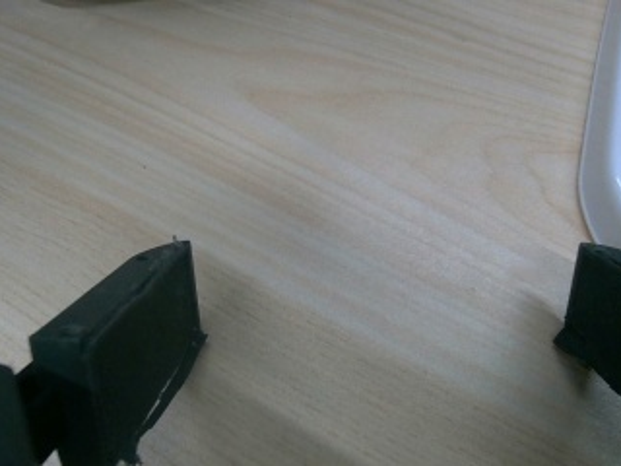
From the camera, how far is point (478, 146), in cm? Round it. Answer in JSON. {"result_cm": 12}
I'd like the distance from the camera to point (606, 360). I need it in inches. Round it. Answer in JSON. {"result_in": 3}
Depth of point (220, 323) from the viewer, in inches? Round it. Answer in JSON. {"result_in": 4}
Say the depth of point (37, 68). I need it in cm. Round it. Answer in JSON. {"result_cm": 15}
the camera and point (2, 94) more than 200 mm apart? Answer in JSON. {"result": false}
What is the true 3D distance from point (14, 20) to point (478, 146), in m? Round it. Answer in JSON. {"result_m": 0.17}
